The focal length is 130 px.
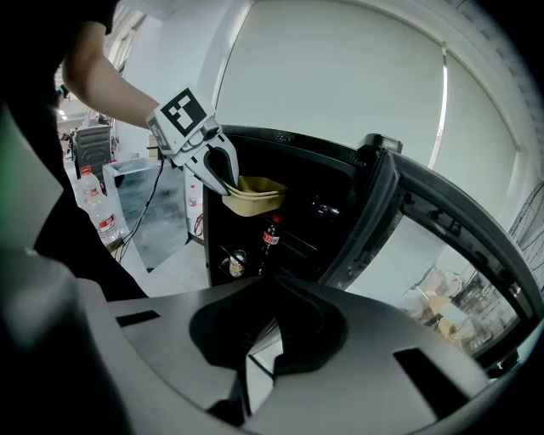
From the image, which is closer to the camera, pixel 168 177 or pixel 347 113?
pixel 347 113

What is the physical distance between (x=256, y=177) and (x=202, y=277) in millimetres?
1024

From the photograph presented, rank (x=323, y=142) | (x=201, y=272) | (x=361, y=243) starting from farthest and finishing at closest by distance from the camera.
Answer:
1. (x=201, y=272)
2. (x=323, y=142)
3. (x=361, y=243)

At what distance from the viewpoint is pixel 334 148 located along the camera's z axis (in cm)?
14.8

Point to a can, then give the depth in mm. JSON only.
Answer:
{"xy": [236, 262], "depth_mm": 443}

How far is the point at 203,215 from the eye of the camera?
1.289 ft

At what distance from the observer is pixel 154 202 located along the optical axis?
0.721 metres

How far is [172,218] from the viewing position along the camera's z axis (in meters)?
0.927

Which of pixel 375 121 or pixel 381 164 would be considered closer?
pixel 381 164

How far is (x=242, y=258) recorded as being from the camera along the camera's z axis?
0.453 metres

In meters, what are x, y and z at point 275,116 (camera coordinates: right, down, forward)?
(0.020, -0.709, 0.807)

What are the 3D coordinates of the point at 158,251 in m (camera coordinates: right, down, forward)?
(-0.965, 0.313, 0.850)

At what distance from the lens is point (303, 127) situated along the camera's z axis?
787 mm

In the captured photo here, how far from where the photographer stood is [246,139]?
221 mm

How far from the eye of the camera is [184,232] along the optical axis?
3.686 ft

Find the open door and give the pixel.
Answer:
(426, 222)

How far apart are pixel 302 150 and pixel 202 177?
171mm

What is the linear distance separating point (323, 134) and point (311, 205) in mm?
792

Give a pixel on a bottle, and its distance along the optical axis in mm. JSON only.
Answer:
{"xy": [269, 233], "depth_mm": 418}

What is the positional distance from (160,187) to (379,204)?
1.117 m
